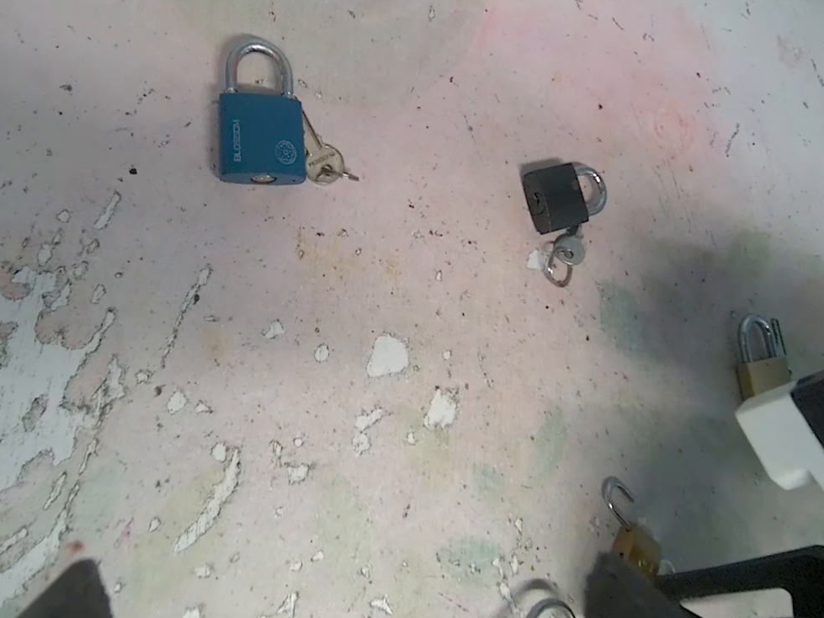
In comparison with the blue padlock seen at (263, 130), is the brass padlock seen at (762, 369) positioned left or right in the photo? right
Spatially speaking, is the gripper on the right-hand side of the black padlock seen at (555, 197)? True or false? false
